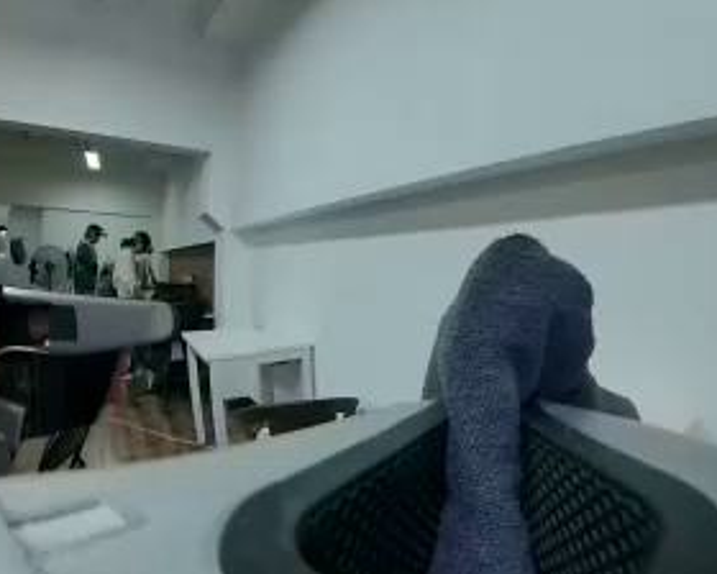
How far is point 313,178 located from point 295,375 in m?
1.222

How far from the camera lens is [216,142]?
3.229 meters

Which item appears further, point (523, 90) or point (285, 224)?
point (285, 224)

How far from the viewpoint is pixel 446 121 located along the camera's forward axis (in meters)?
1.118

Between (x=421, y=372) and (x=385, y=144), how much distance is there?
0.898 metres

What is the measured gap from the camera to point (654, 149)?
0.705m

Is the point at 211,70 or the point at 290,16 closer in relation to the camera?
the point at 290,16

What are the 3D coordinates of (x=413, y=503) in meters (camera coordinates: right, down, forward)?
(0.011, 0.054, 0.094)

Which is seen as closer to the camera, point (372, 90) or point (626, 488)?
point (626, 488)

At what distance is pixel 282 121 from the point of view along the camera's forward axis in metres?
2.298

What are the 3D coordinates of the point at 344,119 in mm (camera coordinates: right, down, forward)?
(-91, -738, 1667)

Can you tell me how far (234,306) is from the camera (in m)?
3.448

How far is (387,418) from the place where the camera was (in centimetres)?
10.2

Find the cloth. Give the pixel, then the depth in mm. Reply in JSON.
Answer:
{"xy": [495, 411], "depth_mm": 97}

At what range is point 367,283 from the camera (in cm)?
182.9

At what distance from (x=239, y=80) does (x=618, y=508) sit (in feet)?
12.471

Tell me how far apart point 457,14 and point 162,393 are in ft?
12.550

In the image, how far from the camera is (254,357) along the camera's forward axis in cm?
214.2
